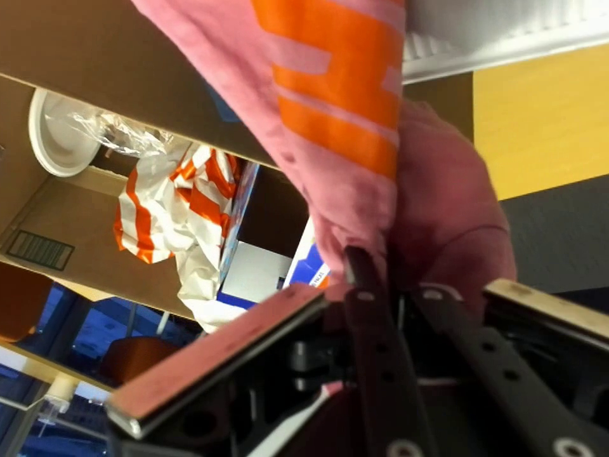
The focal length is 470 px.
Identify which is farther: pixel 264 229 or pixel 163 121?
pixel 264 229

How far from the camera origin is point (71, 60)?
329mm

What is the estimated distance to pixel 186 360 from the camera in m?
0.103

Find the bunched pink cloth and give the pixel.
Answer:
(332, 127)

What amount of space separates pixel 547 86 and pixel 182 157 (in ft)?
1.385

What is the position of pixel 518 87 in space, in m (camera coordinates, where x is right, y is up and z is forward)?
(0.240, 0.158, 0.527)

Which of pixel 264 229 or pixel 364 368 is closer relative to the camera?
pixel 364 368

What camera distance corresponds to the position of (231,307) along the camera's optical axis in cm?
56.4

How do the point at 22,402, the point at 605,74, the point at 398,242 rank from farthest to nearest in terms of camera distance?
the point at 22,402 → the point at 605,74 → the point at 398,242

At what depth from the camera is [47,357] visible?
2.999 metres

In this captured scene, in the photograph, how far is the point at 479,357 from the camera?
0.097 metres

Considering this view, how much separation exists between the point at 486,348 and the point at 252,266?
0.466 m

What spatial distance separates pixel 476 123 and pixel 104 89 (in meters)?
0.433

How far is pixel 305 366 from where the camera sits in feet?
0.396

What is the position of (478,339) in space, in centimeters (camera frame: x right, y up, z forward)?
(3.8, -2.5, 10.4)

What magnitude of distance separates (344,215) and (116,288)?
531mm

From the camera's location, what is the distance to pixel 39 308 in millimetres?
2131

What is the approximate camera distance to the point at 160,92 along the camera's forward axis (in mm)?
335
